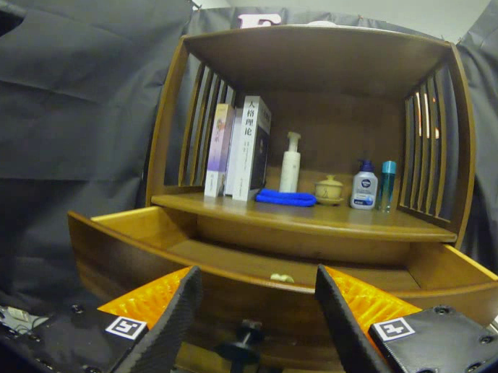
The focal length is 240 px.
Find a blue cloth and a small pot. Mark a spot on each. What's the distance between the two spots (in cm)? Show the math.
Blue cloth: at (283, 198), depth ≈ 52.5 cm
Small pot: at (328, 187), depth ≈ 56.8 cm
Offset in the image plane ≈ 11.7 cm
Depth offset = 56.8 − 52.5 = 4.3 cm
Straight-line distance = √(offset in the image plane² + depth offset²) = √(11.7² + 4.3²) = 12.5 cm
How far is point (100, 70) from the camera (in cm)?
70.6
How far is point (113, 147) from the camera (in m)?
0.83
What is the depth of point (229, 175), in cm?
55.0
